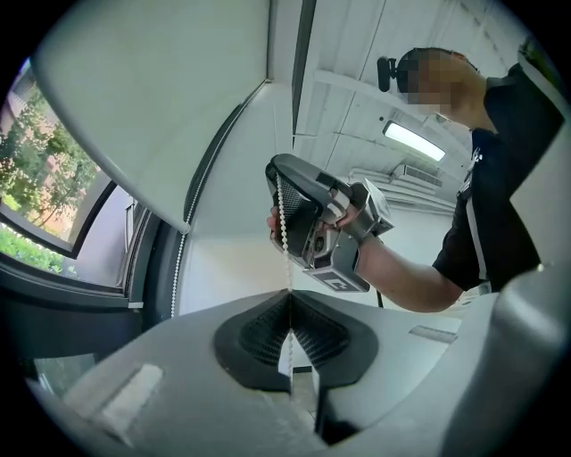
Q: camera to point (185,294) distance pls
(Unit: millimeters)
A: 215 mm.
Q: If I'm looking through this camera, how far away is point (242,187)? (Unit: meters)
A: 0.319 m.
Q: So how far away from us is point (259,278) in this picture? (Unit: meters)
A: 0.242 m.
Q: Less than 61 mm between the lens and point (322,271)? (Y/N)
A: N.
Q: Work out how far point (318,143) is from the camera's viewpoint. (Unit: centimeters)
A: 161.7 cm.
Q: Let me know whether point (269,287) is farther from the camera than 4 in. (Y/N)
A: Y.
